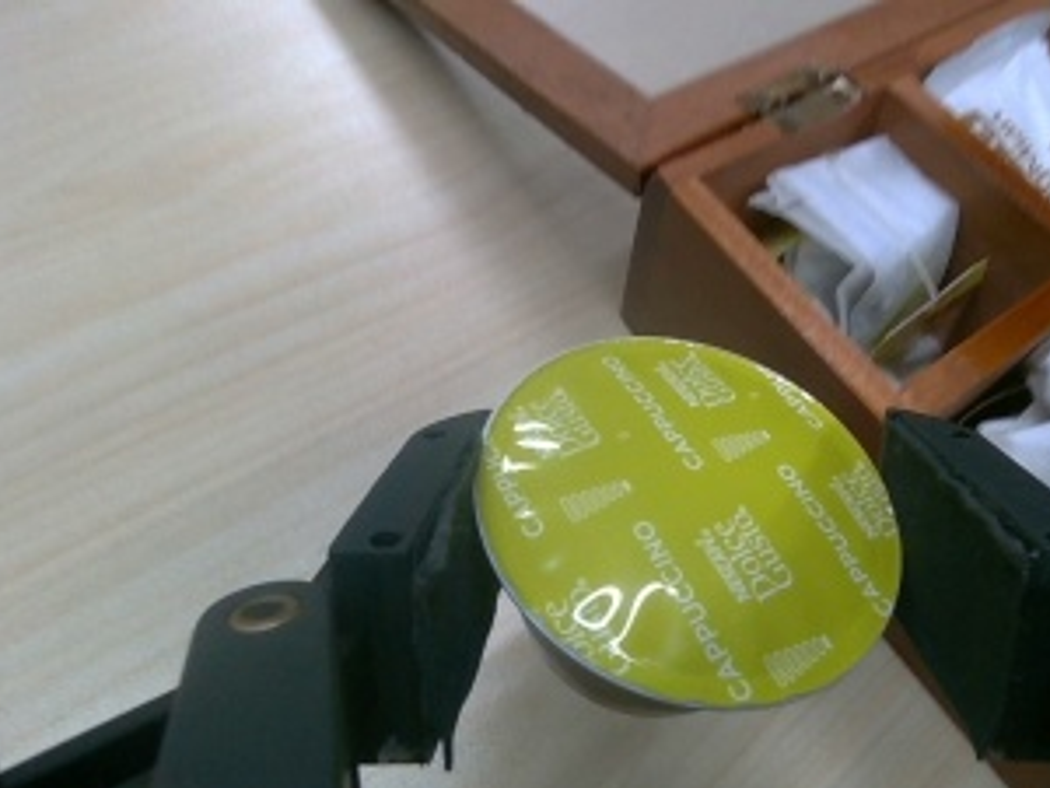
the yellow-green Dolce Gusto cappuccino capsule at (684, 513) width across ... 4.9 cm
